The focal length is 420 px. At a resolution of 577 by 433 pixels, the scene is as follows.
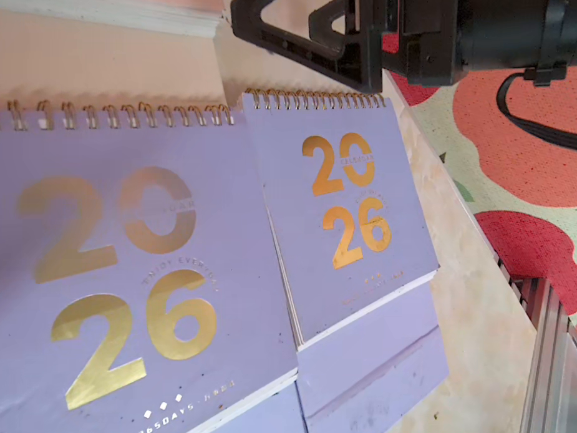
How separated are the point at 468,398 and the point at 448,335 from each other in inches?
2.13

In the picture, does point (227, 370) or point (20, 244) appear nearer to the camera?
point (20, 244)

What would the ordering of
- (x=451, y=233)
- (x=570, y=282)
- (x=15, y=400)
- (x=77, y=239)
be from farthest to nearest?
1. (x=570, y=282)
2. (x=451, y=233)
3. (x=77, y=239)
4. (x=15, y=400)

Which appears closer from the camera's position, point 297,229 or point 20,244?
point 20,244

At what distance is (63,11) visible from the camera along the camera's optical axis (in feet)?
0.658

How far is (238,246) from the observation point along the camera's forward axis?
0.228 meters

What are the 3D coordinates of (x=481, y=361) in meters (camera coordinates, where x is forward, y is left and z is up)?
(0.369, -0.177, -0.124)

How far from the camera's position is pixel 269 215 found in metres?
0.248

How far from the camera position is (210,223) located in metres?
0.219

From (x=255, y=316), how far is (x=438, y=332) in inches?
7.14

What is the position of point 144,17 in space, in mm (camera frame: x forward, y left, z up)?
(219, 72, 94)

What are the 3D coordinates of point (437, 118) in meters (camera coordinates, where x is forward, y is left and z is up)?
(0.446, -0.162, 0.099)

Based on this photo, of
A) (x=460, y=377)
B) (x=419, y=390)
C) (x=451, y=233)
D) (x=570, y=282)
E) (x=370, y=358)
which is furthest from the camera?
(x=570, y=282)

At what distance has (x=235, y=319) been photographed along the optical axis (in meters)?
0.219

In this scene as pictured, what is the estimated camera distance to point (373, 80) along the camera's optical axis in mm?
179

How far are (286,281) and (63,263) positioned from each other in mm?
116

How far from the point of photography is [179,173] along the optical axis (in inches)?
8.38

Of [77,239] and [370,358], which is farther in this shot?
[370,358]

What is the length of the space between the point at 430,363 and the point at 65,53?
30.3 cm

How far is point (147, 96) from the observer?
21.8 centimetres

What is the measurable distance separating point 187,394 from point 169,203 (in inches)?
3.32

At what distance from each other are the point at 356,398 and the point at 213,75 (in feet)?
0.675

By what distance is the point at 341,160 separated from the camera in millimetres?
298
